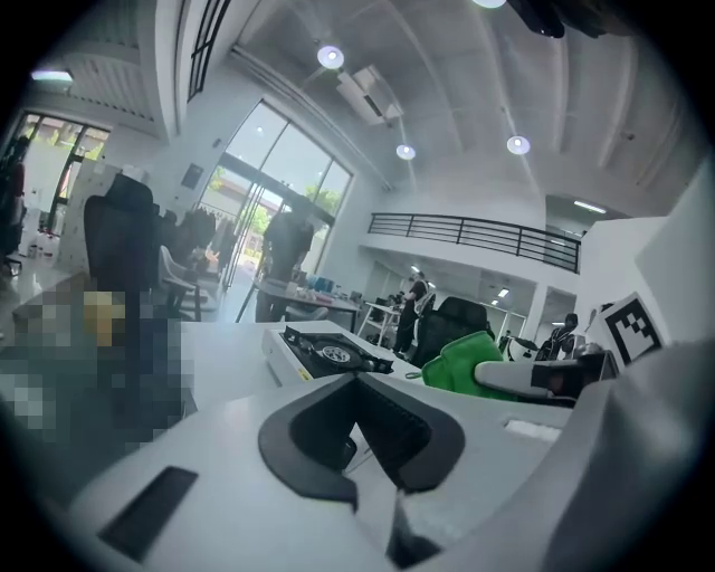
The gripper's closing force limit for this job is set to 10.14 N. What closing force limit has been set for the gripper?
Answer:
10.14 N
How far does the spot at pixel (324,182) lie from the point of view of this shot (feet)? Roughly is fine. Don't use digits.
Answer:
fourteen feet
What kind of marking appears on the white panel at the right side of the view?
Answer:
A black-and-white square marker pattern
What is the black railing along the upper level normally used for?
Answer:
It is normally used to prevent people from falling off the raised level.
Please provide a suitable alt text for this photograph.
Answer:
A fisheye view from a gripper shows a white work surface in a bright, high-ceilinged room with large windows.
